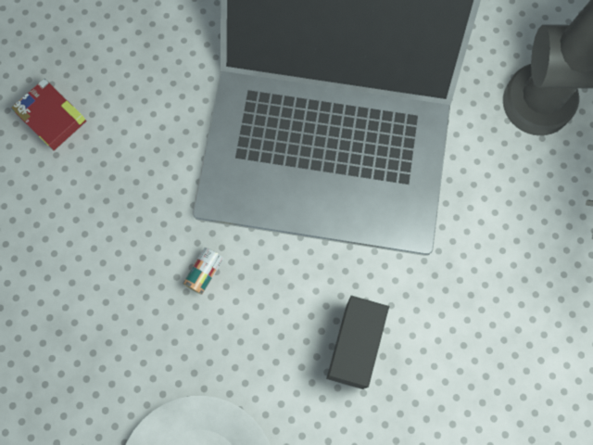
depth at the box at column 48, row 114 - 1162mm
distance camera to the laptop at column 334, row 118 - 1175mm
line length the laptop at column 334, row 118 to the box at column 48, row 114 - 430mm
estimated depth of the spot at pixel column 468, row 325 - 1113mm
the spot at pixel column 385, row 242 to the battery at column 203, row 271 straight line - 268mm
